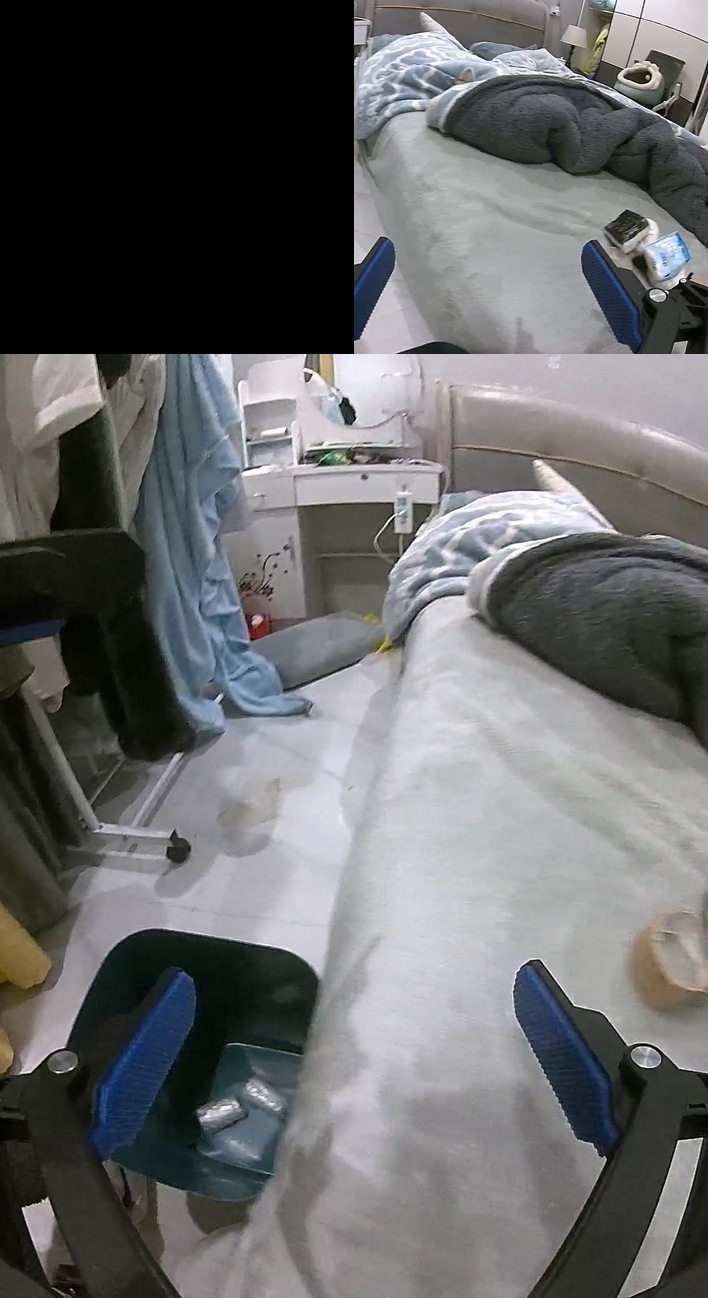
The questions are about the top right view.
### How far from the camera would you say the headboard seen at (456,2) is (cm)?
I'd estimate 138.0 cm.

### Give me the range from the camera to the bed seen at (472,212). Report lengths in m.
Depth: 0.373 m.

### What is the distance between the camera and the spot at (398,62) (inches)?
I'd say 30.2 in.

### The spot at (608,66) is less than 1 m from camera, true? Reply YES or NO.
NO.

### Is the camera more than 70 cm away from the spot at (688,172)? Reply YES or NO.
NO.

